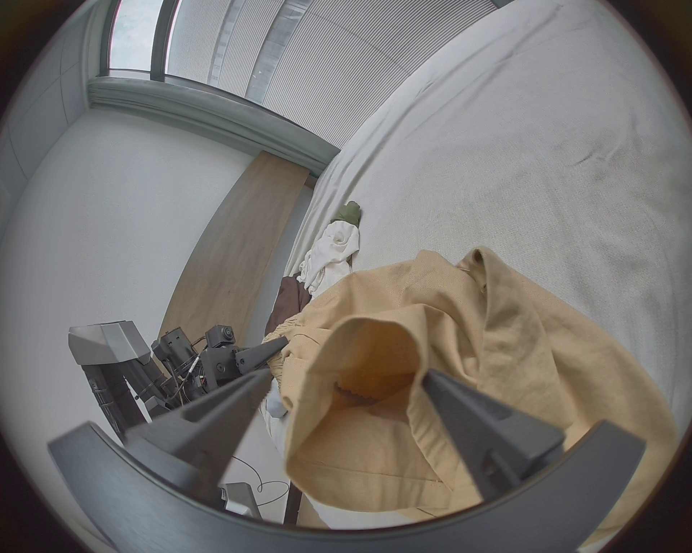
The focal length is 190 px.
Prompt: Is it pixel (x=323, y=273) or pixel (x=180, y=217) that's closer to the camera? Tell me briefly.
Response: Going with pixel (x=323, y=273).

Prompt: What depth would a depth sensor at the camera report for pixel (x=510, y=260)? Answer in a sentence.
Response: Its depth is about 0.129 meters.

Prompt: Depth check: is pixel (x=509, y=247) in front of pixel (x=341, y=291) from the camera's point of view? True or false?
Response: True.

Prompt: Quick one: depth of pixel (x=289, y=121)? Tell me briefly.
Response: Around 0.996 meters.

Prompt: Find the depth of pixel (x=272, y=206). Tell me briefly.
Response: 1.032 meters.

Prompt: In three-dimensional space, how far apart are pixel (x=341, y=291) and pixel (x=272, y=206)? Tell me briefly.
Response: Just about 0.997 meters.

